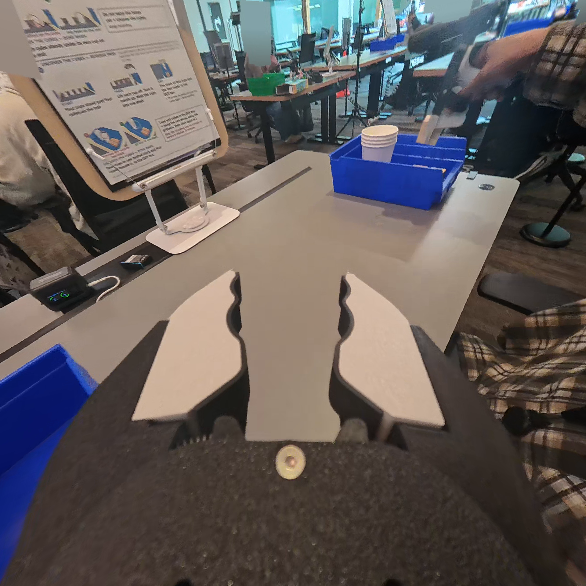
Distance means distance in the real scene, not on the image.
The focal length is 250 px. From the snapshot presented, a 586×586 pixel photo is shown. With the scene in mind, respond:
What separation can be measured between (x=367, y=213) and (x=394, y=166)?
0.115 meters

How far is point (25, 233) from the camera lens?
2.447 meters

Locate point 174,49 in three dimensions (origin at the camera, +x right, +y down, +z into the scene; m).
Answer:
(-0.236, -0.483, 0.488)

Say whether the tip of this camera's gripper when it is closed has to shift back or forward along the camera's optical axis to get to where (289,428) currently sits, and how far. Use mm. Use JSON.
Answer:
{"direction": "forward", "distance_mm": 158}

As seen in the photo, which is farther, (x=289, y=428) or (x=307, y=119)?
(x=307, y=119)

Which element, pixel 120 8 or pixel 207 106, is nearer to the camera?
pixel 120 8

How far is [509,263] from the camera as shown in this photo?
57.07 inches

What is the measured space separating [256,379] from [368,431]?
305 mm

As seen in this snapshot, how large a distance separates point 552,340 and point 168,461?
1.704 ft

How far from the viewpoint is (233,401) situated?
71 millimetres

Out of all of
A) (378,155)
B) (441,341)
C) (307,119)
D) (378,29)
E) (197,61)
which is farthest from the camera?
(378,29)

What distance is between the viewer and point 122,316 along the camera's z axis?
468 mm

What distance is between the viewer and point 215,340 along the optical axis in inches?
3.23

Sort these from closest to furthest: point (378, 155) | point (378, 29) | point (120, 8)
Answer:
1. point (120, 8)
2. point (378, 155)
3. point (378, 29)

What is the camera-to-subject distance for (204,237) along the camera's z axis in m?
0.622

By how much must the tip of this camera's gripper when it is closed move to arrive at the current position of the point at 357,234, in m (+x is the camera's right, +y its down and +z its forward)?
(0.150, -0.126, 0.423)

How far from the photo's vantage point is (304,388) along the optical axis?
1.095ft

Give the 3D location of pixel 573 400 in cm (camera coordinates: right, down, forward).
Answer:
(28.5, 11.0, 25.0)

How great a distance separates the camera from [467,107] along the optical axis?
1.434 ft

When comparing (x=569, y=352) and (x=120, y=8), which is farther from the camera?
(x=120, y=8)

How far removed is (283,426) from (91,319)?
0.428 m

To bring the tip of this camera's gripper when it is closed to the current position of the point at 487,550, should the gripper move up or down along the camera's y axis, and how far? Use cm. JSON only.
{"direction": "down", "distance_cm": 5.1}

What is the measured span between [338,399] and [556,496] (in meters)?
0.303

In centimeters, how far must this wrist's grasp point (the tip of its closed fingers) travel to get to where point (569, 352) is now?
39.5

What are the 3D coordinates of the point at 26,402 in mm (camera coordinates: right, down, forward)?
(-319, 130, 294)

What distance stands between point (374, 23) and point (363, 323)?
752.1cm

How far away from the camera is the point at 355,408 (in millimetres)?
70
